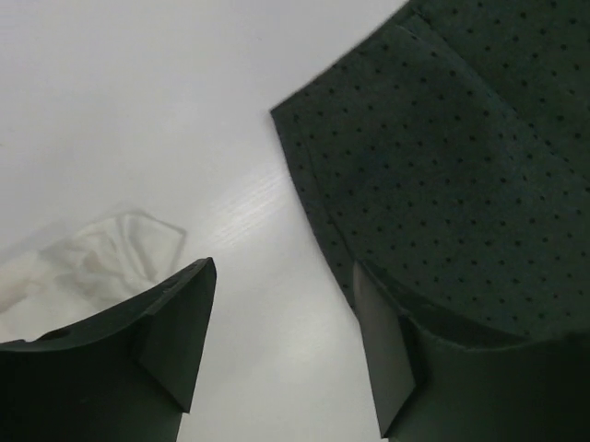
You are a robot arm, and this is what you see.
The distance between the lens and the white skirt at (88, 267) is 322 millimeters.
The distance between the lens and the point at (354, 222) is 329 millimeters.
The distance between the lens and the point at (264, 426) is 374 millimeters.
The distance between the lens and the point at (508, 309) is 330 millimeters.
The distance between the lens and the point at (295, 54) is 320 millimeters.
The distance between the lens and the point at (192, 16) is 323 millimeters.
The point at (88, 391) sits 60 millimeters from the camera.
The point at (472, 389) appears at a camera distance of 53 millimeters.
